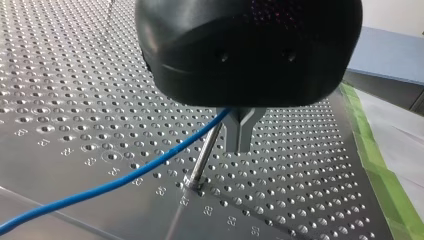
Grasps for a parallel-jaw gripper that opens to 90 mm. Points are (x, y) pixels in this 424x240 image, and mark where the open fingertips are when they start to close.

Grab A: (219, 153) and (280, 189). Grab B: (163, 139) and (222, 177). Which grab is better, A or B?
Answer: B

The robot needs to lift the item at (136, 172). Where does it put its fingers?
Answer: [[112, 175], [126, 207]]

